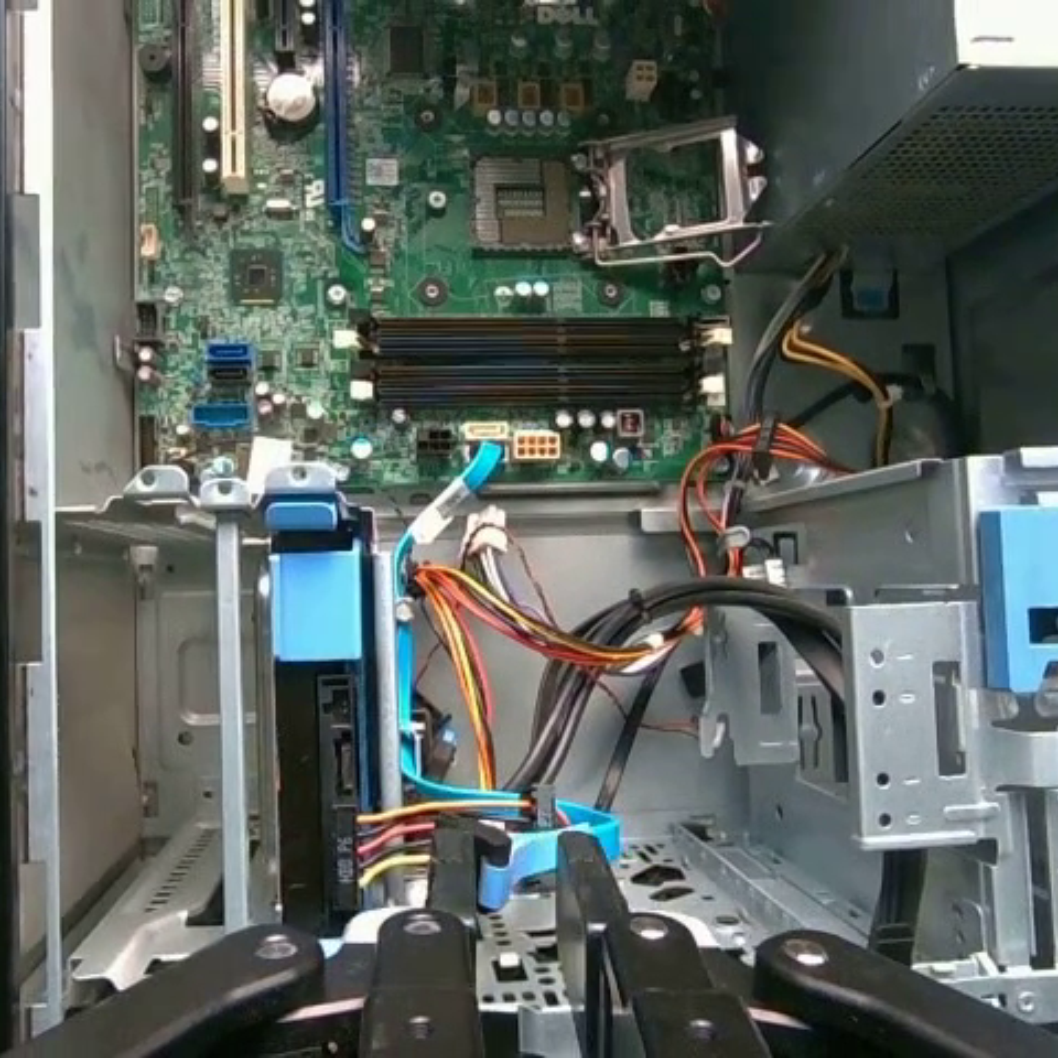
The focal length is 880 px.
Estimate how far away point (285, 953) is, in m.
0.103
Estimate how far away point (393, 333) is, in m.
0.362
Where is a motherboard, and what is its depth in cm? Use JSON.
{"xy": [380, 285], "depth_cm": 37.0}
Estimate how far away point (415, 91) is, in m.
0.378
